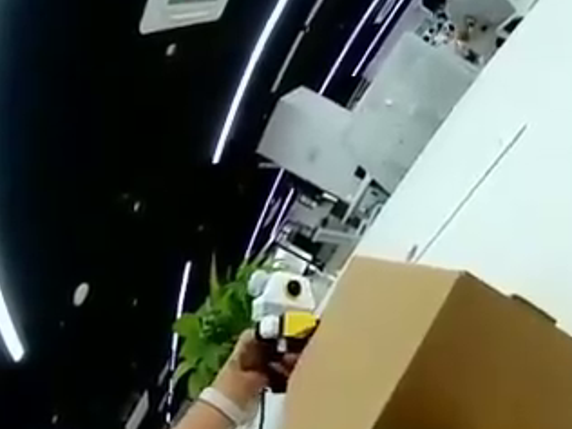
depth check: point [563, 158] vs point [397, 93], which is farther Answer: point [397, 93]
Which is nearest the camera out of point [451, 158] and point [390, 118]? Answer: point [451, 158]
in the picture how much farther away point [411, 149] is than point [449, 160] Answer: 20.6 in
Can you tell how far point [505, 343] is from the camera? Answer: 3.7 in
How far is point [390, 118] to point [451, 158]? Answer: 22.9 in
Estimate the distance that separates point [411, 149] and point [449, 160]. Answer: 21.4 in
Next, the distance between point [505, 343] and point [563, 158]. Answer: 9.1 in
